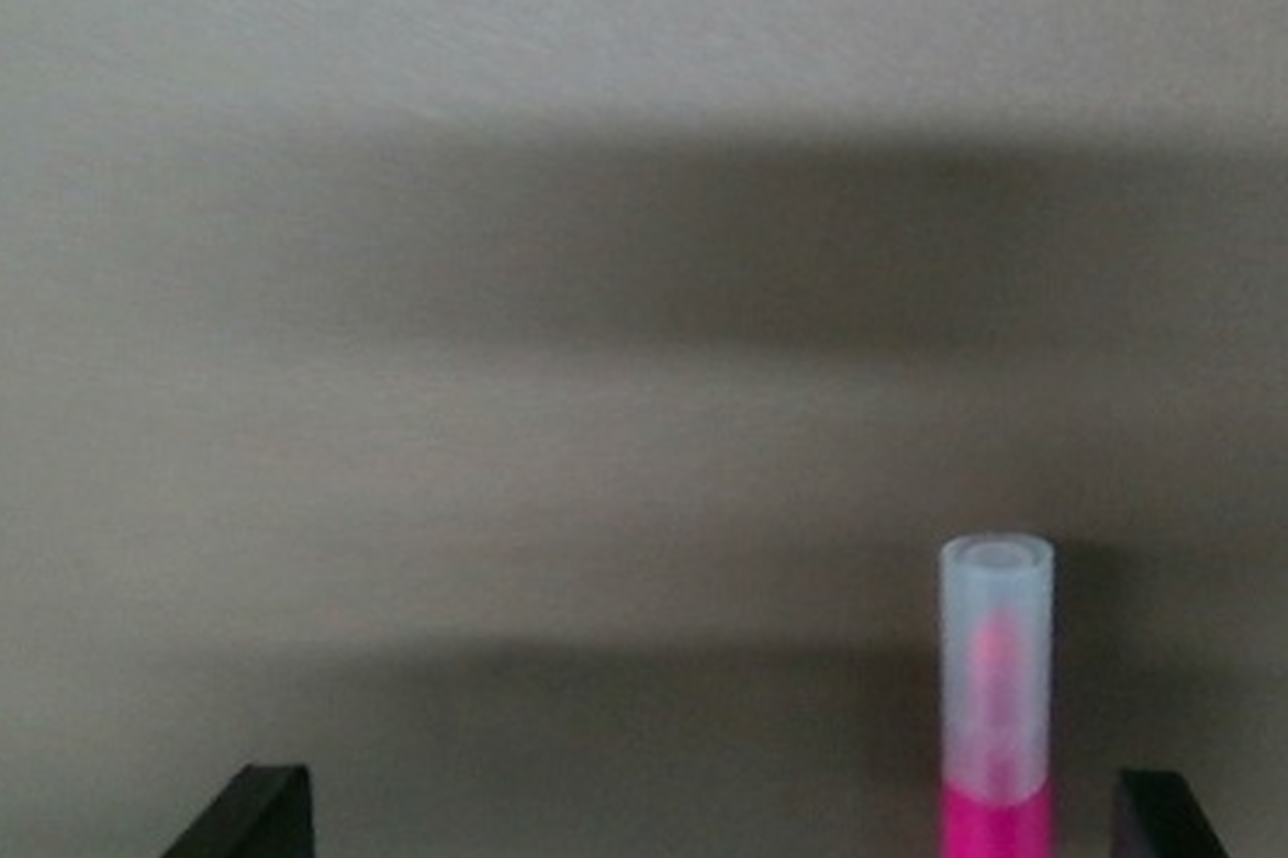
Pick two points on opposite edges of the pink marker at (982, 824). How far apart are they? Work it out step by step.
Real size ≈ 1.6 cm
Opposite edges: (943, 824), (1051, 824)
Size in the image = 1051 - 943 = 108 px
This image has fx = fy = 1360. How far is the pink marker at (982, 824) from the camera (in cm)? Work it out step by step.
Distance = focal length × real size / size in the image = 1360 × 1.6 / 108 = 20.1 cm
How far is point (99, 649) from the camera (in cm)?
19.3
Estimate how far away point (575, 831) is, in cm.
20.1
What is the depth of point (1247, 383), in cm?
18.9
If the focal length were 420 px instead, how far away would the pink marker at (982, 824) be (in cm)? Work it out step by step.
Distance = focal length × real size / size in the image = 420 × 1.6 / 108 = 6.2 cm
